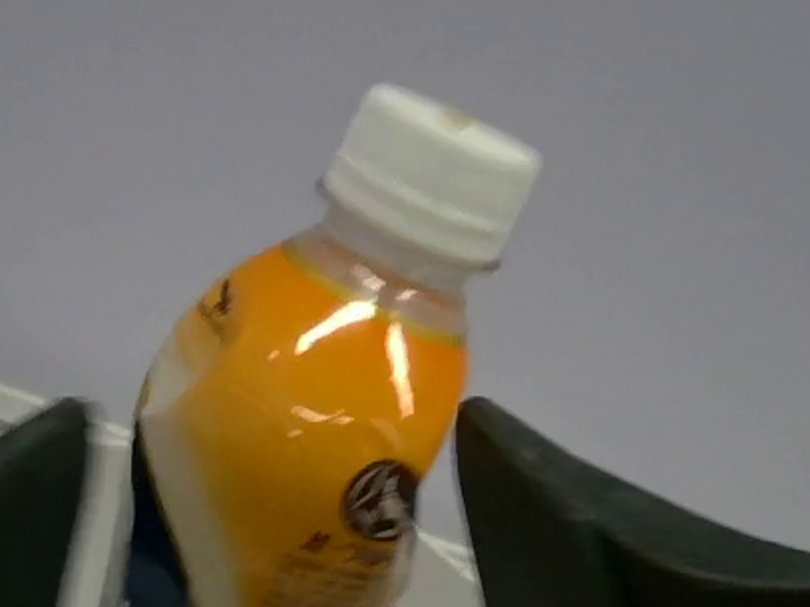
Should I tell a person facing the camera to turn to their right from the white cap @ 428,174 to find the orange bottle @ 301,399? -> yes
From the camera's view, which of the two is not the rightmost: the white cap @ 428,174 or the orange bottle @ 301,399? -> the orange bottle
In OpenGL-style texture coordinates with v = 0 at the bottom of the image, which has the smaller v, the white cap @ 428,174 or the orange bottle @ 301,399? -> the orange bottle
